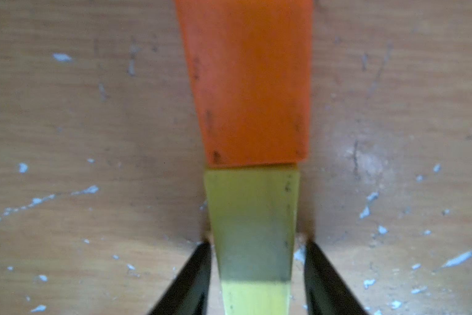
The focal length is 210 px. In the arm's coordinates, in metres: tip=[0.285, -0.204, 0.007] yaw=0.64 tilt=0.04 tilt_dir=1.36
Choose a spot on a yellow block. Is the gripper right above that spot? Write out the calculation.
Yellow block: at (253, 194)
Going straight down, the gripper lands at: (253, 254)
Gap right in the image ≈ 0.000 m
Gap up in the image ≈ 0.041 m
Image right, in the arm's axes = (cos(yaw), sin(yaw)) = (cos(0.64), sin(0.64)) = (0.802, 0.597)
Image up, in the arm's axes = (-sin(yaw), cos(yaw)) = (-0.597, 0.802)
Move = gap right × image right + gap up × image up = 0.000 × (0.802, 0.597) + 0.041 × (-0.597, 0.802) = (-0.024, 0.033) m
Goal = tip + move = (0.285, -0.204) + (-0.024, 0.033) = (0.261, -0.171) m
Distance to move = √((-0.024)² + 0.033²) = 0.041 m
Lined up (within 0.02 m)? 0.041 ≥ 0.02, so no
